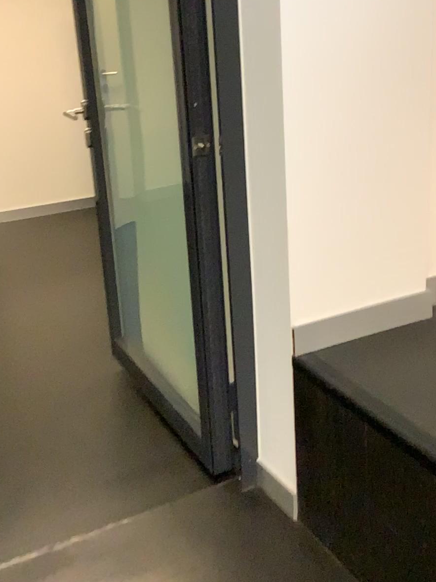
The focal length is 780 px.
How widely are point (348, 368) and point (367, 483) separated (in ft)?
0.90

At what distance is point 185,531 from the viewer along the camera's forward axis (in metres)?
2.17

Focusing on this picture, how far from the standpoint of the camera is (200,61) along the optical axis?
1.97 m

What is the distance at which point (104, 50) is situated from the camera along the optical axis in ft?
8.81

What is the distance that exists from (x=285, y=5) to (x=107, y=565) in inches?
56.9

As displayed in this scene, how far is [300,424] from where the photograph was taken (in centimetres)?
206

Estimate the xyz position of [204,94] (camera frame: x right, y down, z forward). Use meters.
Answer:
(-0.04, -0.51, 1.99)

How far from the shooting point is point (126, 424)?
2.80 metres

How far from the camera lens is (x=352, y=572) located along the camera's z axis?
6.35 ft

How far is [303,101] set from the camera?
5.87 ft

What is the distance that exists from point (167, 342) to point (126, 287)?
45 cm

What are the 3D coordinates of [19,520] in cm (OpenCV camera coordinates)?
(-57, 65, 232)

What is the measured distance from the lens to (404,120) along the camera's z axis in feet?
6.39

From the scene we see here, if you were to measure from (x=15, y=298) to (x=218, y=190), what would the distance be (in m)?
2.30

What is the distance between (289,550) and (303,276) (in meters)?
0.70

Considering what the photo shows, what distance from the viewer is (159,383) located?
9.17ft

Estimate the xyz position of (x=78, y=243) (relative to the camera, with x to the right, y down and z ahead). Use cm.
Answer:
(-88, -30, 495)
